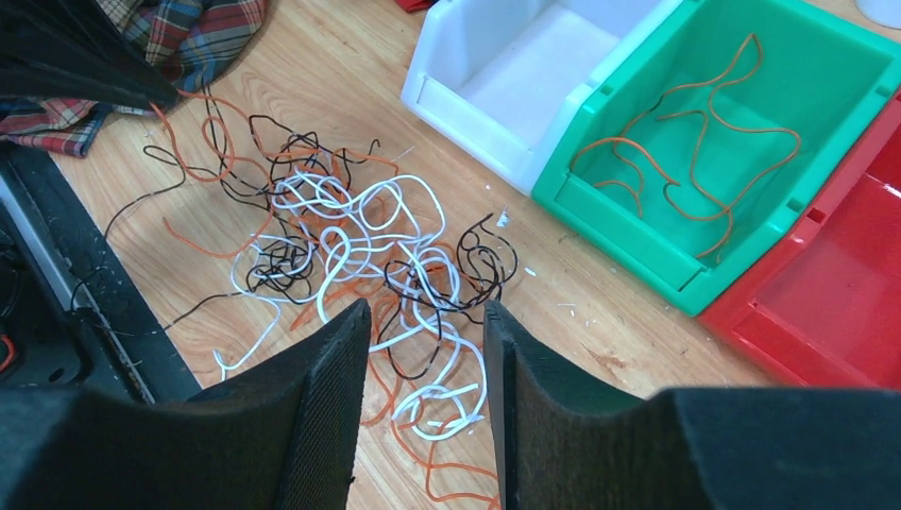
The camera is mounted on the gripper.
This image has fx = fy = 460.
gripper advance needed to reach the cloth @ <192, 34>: 11.7 inches
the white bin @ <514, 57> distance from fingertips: 11.4 inches
